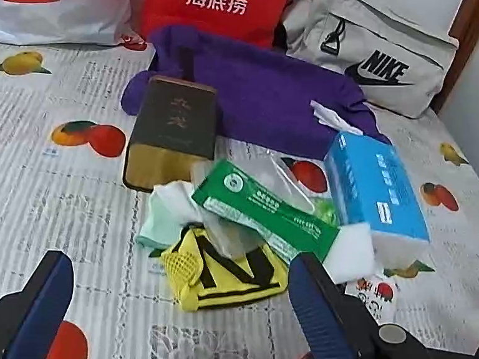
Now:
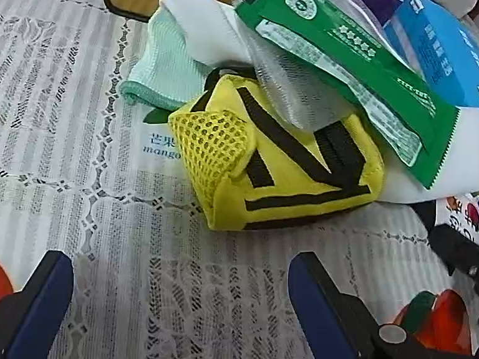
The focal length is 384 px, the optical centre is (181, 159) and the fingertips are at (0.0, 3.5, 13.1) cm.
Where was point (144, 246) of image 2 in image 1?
[149, 319]
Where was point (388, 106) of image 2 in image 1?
[283, 238]
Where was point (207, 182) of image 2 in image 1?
[177, 288]
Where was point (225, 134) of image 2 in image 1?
[187, 264]
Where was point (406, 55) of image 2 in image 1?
[335, 181]
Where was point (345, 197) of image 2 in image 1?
[261, 290]
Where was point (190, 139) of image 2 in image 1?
[170, 266]
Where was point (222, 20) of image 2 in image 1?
[186, 202]
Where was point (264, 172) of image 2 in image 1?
[210, 280]
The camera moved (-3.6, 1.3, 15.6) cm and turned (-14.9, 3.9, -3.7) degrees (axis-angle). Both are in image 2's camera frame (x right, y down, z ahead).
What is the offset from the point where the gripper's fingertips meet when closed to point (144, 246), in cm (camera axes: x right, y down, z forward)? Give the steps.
In image 1: (149, 319)
Lens distortion: too large to triangulate
Depth ~ 14.4 cm
Right of the camera = (x - centre x) * depth / focal length = (144 - 181) * 14.4 / 384 = -1.4 cm
Down from the camera = (y - centre y) * depth / focal length = (246 - 159) * 14.4 / 384 = 3.3 cm
Offset = (right, down, depth) - fingertips = (-1.4, 3.3, 14.4) - (0.0, 3.5, 13.1) = (-1.4, -0.2, 1.3) cm
Between the fingers? maybe
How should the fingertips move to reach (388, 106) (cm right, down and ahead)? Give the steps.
In image 1: (283, 238)
Lens distortion: too large to triangulate
Depth ~ 15.7 cm
Right of the camera ~ 9.5 cm
Down from the camera ~ -2.4 cm
Offset = (right, down, depth) - fingertips = (9.5, -2.4, 15.7) - (0.0, 3.5, 13.1) = (9.5, -5.9, 2.6) cm
Between the fingers? no
